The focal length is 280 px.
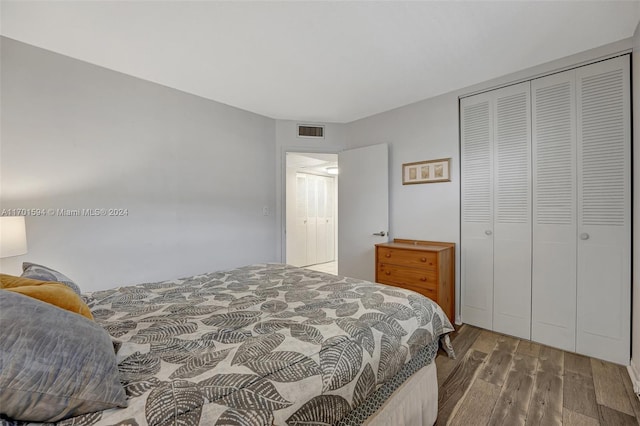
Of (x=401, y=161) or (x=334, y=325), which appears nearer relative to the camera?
(x=334, y=325)

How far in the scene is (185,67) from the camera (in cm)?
250

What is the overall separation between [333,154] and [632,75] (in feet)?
9.72

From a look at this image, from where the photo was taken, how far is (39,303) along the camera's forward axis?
31.0 inches

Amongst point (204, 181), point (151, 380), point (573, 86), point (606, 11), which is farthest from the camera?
point (204, 181)

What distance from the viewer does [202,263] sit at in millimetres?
3180

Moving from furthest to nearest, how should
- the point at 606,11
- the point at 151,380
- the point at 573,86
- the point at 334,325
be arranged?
the point at 573,86, the point at 606,11, the point at 334,325, the point at 151,380

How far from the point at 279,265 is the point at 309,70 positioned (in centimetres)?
182

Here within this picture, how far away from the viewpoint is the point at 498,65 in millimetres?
2492

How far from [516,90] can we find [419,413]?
2.83m

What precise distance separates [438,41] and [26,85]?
3194mm

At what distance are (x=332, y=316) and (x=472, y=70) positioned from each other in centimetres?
258

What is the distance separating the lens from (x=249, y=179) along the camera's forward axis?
11.9 ft

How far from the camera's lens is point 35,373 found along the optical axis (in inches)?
25.9

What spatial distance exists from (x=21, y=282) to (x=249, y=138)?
2.82 meters

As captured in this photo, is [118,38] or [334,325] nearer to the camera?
[334,325]

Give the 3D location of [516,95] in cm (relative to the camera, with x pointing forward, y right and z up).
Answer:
(262, 186, 111)

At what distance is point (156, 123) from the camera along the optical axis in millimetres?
2816

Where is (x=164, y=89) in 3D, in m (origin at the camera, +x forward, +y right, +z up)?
(2.87, -1.60, 1.27)

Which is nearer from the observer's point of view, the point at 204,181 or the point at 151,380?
the point at 151,380

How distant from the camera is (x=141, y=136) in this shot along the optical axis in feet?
8.92

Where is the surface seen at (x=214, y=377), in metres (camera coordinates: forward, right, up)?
(0.88, -0.33, -0.52)

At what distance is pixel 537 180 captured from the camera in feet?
8.20
